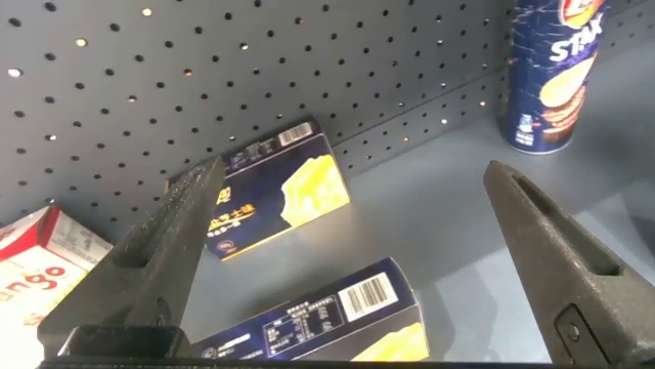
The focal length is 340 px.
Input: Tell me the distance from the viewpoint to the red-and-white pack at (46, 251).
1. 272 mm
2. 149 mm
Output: 1
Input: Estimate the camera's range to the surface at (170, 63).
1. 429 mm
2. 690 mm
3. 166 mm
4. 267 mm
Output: 4
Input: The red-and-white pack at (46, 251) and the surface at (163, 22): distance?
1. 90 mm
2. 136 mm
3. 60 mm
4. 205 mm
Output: 4
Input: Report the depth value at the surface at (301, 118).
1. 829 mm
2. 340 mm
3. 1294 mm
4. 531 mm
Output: 2
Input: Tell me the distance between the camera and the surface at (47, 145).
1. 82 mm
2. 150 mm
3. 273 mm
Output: 3
